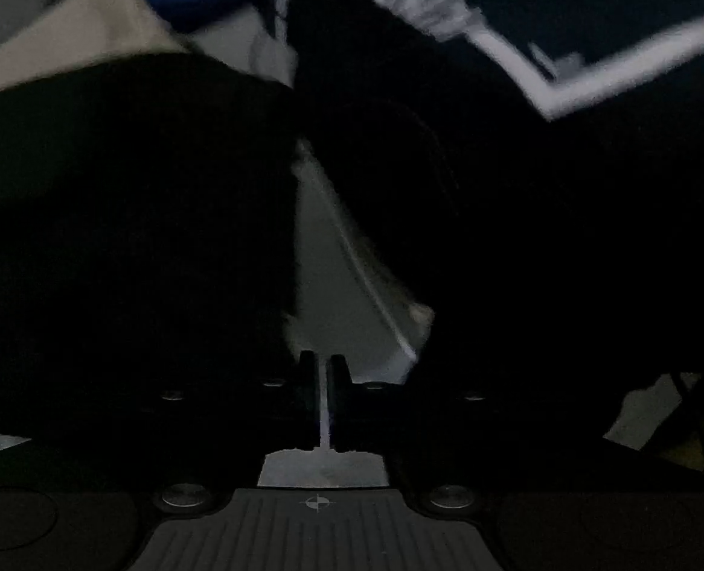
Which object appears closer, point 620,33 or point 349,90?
point 620,33

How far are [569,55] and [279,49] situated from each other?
30.6cm

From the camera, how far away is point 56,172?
0.226m

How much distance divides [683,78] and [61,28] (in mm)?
470

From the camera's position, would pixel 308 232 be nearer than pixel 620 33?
No

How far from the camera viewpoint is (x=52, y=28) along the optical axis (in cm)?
30.6

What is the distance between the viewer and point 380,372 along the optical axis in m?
0.228

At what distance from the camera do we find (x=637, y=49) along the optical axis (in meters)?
0.161

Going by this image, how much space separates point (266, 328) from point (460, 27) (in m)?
0.194

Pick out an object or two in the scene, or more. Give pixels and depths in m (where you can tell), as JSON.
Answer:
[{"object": "dark navy shirt", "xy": [535, 50], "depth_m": 0.184}, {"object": "black garment", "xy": [82, 243]}]

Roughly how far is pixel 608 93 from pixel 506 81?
0.050 meters

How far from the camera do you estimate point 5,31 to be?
507 millimetres

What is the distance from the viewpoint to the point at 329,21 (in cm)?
31.2

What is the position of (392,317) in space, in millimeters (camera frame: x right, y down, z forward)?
(22, 17, 242)

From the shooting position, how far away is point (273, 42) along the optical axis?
1.336 ft

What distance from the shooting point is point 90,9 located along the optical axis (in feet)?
1.016

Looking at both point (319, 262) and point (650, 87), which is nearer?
point (650, 87)

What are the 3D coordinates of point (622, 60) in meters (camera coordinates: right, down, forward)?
(0.127, -0.100, 0.162)
